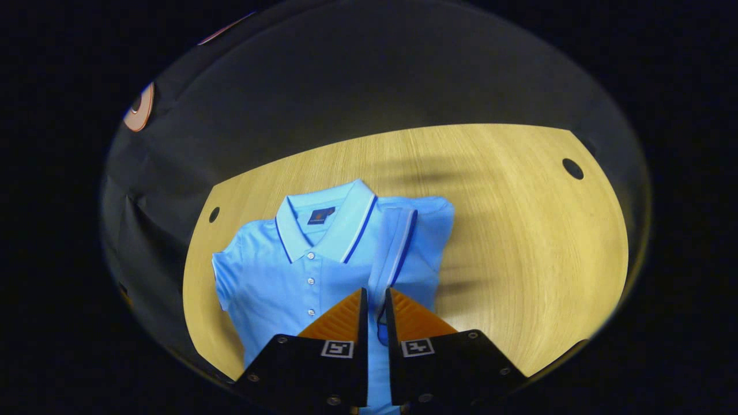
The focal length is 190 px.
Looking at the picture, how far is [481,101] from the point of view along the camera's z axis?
0.207 metres

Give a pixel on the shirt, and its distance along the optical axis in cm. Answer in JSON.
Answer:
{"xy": [288, 271], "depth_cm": 21.8}

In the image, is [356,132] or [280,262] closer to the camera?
[280,262]

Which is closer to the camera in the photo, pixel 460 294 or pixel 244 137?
pixel 460 294

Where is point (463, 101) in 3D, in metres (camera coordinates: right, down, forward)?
(0.149, -0.202, 0.216)

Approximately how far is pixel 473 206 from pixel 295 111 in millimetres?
303

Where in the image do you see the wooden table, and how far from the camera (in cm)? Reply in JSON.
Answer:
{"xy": [519, 242], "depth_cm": 16.1}

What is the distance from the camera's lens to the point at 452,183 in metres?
0.226

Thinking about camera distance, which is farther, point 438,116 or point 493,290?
point 438,116

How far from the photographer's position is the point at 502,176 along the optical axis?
20.8 centimetres

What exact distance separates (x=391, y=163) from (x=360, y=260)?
16.8 centimetres

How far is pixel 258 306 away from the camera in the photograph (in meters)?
0.204

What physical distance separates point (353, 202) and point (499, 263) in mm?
197

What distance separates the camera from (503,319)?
12.4 cm

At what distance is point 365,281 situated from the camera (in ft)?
0.617

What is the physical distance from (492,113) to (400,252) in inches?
12.28

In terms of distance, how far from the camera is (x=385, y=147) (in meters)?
0.295

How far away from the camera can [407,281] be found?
0.565 ft

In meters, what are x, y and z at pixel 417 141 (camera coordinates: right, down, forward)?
(0.080, -0.135, 0.283)
